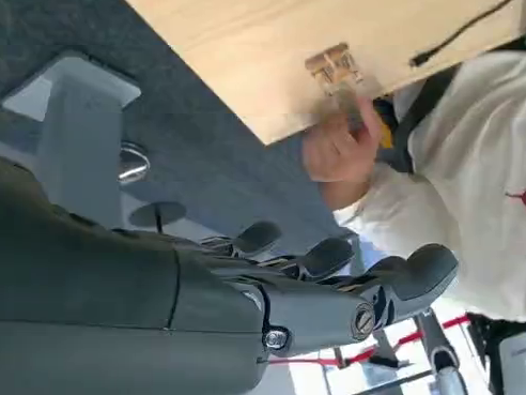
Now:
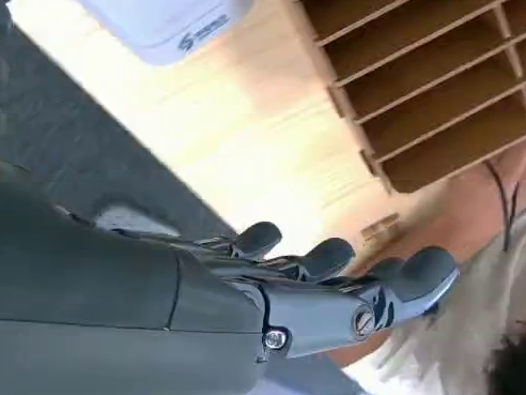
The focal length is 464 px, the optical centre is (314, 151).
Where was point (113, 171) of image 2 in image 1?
[65, 11]
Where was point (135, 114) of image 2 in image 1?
out of view
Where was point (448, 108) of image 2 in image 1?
out of view
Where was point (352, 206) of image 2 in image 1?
[301, 22]
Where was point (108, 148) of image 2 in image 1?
out of view
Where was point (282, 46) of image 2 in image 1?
out of view
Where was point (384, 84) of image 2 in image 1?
out of view
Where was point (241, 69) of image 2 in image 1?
out of view
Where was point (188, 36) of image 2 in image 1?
out of view
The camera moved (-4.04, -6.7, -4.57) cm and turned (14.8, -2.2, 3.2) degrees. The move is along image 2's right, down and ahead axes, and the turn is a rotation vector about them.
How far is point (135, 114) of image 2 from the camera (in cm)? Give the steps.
In image 1: out of view, so can't triangulate
Depth ~ 34.5 cm
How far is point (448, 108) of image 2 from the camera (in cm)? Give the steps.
In image 1: out of view, so can't triangulate
Depth ~ 27.6 cm
